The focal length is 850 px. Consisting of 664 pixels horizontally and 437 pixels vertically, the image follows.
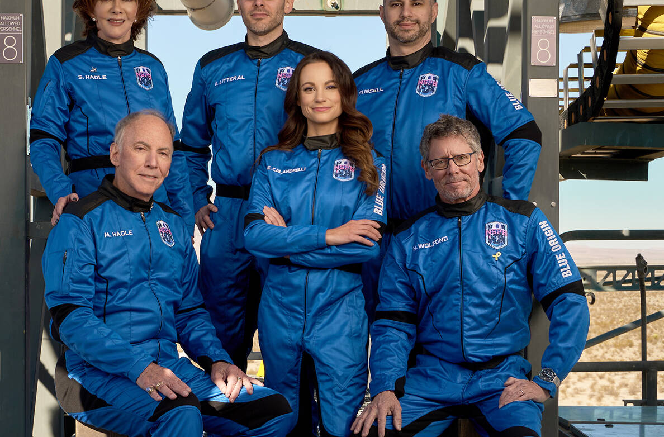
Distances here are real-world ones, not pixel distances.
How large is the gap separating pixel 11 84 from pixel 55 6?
1278mm

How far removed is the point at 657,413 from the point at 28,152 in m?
3.21

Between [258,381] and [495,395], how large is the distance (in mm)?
847

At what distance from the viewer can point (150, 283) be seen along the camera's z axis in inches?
119

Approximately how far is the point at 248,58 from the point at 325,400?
146 cm

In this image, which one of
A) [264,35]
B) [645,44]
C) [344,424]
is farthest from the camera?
[645,44]

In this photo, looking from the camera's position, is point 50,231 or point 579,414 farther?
point 579,414

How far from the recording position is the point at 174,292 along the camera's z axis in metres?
3.07

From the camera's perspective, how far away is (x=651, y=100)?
4.61 meters

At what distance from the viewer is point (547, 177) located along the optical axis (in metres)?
3.48

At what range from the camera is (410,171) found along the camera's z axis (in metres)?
3.52

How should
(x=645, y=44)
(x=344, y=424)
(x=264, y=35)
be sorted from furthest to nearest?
(x=645, y=44) → (x=264, y=35) → (x=344, y=424)

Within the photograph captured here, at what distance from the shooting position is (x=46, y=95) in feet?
10.8

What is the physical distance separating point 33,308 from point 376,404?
173cm

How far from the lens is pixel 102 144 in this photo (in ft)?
11.1

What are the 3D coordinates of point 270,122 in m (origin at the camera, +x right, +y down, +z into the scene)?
(-0.25, -0.39, 3.50)

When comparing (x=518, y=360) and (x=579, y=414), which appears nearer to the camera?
(x=518, y=360)

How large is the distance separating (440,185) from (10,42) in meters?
1.73

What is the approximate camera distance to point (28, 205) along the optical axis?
334cm

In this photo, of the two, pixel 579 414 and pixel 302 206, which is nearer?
pixel 302 206

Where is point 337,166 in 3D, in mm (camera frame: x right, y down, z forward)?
(21, -192, 3197)

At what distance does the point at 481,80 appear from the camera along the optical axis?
350 centimetres

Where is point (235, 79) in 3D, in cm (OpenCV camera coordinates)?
(-40, -57, 353)
